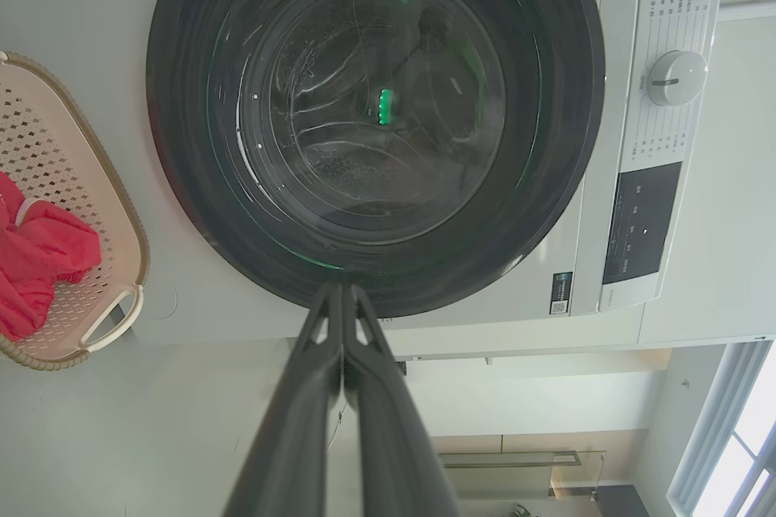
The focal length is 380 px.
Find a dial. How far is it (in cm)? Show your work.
Position in the image: (675, 78)
Endpoints: (646, 78), (705, 78)
Apparent size = 705 − 646 = 59 px
Actual size ≈ 5.5 cm
Distance = focal length × actual size ÷ apparent size = 380 × 5.5 ÷ 59 = 35.4 cm
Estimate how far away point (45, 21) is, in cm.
35.8
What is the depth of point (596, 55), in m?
0.324
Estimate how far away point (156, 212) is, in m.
0.442
